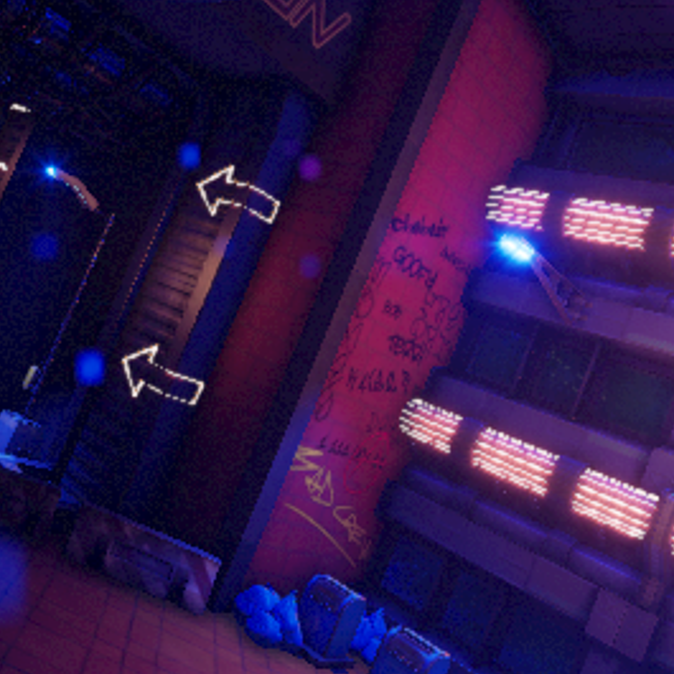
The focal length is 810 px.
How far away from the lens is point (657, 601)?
585 inches

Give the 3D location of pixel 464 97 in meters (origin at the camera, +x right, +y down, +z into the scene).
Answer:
(2.24, -4.60, 15.93)

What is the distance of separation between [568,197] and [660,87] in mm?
2771

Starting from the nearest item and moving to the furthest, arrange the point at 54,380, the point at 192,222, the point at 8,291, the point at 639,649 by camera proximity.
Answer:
the point at 639,649
the point at 192,222
the point at 54,380
the point at 8,291

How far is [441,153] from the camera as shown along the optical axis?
15870mm

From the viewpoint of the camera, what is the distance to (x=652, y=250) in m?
15.8

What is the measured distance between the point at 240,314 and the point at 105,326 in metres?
2.98

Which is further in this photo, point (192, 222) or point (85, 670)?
point (192, 222)

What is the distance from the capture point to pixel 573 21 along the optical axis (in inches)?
659

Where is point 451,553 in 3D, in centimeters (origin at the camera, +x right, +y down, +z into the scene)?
(190, 396, 1692)

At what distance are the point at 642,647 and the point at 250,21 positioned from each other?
1177cm

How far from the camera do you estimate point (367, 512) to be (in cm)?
1737

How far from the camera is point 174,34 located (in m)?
14.9

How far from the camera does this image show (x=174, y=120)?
1752 centimetres

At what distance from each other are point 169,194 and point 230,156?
1540 millimetres

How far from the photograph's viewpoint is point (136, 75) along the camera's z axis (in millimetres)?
16027

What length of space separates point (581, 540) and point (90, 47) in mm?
12817

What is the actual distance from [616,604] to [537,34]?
10.6 m

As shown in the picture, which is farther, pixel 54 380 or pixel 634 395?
pixel 54 380

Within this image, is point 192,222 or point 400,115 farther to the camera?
point 192,222

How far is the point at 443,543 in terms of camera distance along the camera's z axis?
16.8 m

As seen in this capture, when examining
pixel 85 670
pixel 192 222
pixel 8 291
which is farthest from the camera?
pixel 8 291

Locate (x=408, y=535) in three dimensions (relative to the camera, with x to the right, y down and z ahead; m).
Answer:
(1.18, 3.88, 17.80)
